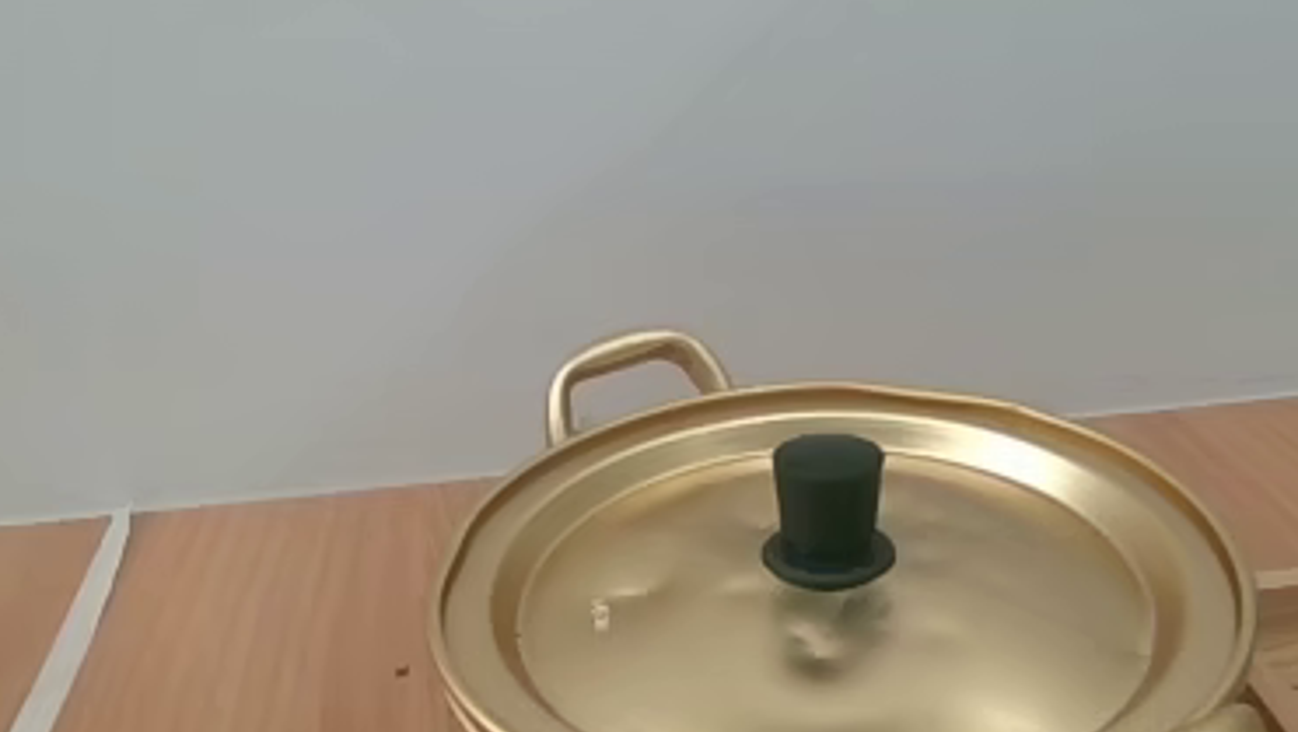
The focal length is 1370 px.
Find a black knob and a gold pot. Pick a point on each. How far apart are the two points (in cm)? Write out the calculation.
Black knob: pixel (830, 548), depth: about 27.6 cm
Gold pot: pixel (869, 653), depth: about 26.0 cm
Gap in the image plane: about 2.1 cm
Depth gap = 27.6 - 26.0 = 1.6 cm
Straight-line distance = sqrt(gap in the image plane^2 + depth gap^2) = sqrt(2.1^2 + 1.6^2) = 2.6 cm
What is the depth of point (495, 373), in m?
0.48
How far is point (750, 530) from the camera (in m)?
0.30
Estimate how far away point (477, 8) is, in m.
0.41
